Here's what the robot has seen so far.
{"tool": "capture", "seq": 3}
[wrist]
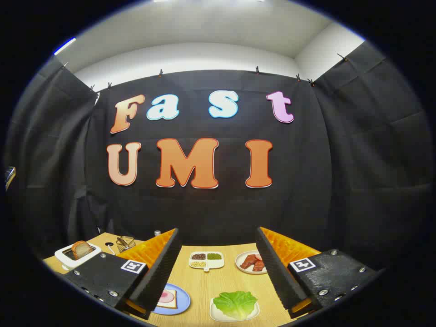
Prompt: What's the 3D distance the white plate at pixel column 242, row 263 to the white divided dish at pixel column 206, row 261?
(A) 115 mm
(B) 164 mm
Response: B

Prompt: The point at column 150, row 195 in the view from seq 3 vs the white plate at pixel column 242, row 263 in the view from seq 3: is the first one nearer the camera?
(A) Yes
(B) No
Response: B

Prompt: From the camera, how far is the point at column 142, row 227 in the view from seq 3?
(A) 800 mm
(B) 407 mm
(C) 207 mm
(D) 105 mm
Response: A

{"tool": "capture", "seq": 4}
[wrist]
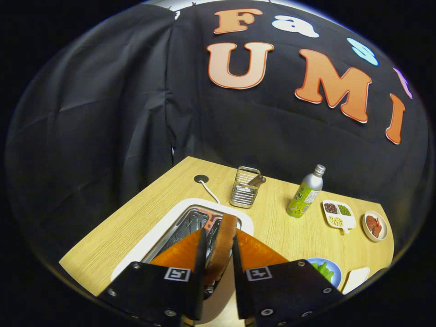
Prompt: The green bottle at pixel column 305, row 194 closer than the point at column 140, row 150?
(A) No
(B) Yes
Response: B

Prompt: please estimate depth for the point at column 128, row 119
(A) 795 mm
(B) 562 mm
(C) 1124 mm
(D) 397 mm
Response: B

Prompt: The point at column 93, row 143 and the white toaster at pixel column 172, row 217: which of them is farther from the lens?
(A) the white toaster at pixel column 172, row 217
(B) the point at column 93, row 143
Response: B

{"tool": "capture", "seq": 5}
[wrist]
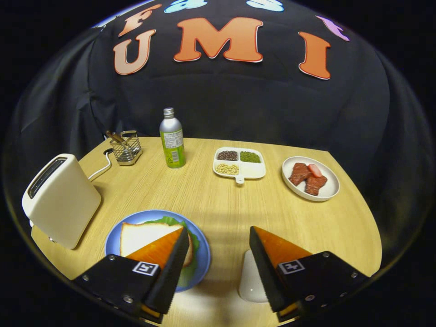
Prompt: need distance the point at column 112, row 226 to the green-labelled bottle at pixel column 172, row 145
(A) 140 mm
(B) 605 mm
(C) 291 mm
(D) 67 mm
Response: C

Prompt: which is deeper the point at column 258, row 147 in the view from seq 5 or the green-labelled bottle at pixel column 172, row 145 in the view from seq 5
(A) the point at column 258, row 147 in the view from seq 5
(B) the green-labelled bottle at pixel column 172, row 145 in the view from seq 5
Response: A

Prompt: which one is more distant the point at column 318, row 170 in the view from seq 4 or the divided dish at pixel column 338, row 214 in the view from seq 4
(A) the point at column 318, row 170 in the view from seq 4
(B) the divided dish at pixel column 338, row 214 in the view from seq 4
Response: B

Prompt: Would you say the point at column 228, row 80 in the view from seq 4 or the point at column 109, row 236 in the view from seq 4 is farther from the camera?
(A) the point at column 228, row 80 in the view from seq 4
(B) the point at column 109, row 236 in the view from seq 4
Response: A

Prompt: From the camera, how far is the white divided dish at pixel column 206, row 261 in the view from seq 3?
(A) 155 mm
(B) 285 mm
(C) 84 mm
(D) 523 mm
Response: D

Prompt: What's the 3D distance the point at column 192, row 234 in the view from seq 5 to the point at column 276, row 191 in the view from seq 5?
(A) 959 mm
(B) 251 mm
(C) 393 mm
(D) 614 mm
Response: B

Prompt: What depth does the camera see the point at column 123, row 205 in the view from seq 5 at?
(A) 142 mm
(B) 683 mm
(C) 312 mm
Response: C

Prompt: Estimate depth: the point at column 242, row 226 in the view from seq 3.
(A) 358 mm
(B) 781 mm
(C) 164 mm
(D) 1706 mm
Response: B

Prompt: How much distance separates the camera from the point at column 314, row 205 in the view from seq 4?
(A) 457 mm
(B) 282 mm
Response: A

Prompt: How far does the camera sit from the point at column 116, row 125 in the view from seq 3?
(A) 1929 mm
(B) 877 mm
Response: B

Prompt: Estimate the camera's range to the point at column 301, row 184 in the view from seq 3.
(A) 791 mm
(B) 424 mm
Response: A

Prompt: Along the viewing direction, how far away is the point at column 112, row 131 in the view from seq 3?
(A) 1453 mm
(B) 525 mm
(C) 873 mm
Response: C

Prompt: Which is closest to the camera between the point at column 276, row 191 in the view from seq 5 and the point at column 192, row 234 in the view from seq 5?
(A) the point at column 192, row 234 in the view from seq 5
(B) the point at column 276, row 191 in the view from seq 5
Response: A

